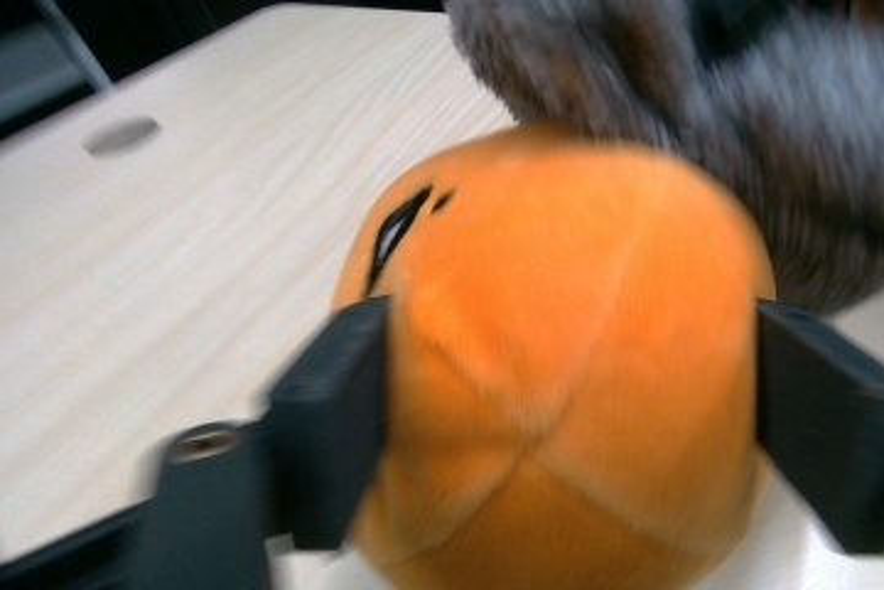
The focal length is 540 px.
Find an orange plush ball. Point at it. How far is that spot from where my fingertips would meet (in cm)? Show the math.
Where the fingertips would meet: at (566, 330), depth ≈ 11.4 cm
Orange plush ball: at (558, 369), depth ≈ 7.6 cm
Ahead = object depth - fingertip depth = 7.6 - 11.4 = -3.8 cm
Right of the fingertips ≈ -0.4 cm
Down from the fingertips ≈ 0.3 cm
Distance = √(ahead² + right² + down²) = √((-3.8)² + (-0.4)² + 0.3²) = 3.8 cm
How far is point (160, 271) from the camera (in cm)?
27.2
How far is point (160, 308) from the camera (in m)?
0.254
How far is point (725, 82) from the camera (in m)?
0.119
